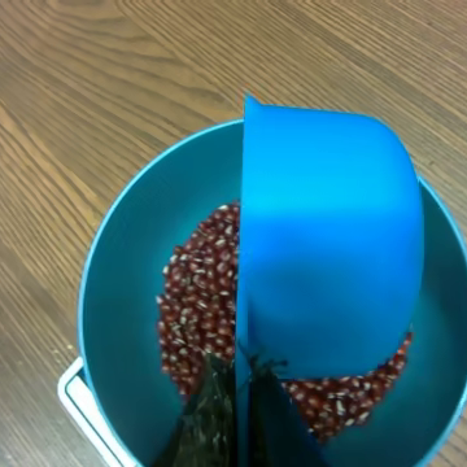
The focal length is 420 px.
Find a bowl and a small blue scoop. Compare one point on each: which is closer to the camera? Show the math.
Bowl: pixel (188, 180), depth: about 21.9 cm
Small blue scoop: pixel (332, 208), depth: about 9.9 cm
Depths: 9.9 < 21.9
Closer to the camera: small blue scoop
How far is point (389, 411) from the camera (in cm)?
19.9
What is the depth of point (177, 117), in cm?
31.8
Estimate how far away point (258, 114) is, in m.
0.109
